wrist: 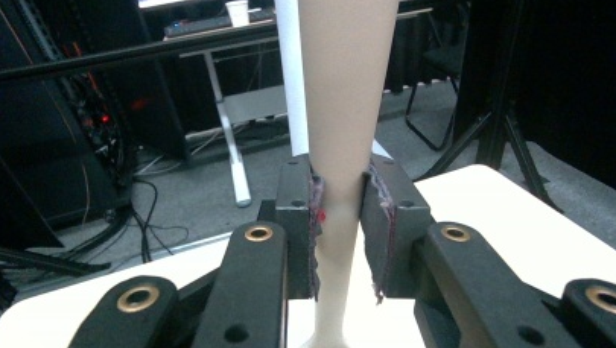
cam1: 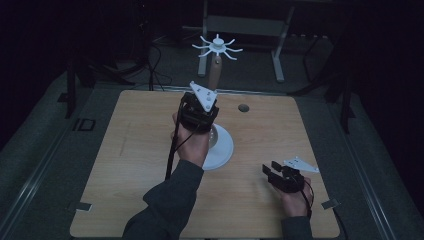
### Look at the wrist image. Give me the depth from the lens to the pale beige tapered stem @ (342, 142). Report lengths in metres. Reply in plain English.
0.09 meters from the camera.

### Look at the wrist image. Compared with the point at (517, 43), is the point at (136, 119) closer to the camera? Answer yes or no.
No

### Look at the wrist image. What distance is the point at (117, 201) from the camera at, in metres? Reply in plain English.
Maybe 1.41 meters.

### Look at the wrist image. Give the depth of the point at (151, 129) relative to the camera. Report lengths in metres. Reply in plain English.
Looks like 1.74 meters.

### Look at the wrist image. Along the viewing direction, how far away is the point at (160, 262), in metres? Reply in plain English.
It's about 0.50 meters away.

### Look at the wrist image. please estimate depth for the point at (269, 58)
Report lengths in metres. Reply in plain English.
1.61 meters from the camera.

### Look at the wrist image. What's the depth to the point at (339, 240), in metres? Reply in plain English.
0.12 meters from the camera.

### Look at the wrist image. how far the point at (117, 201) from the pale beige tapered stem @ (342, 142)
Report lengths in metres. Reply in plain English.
Just about 1.57 meters.

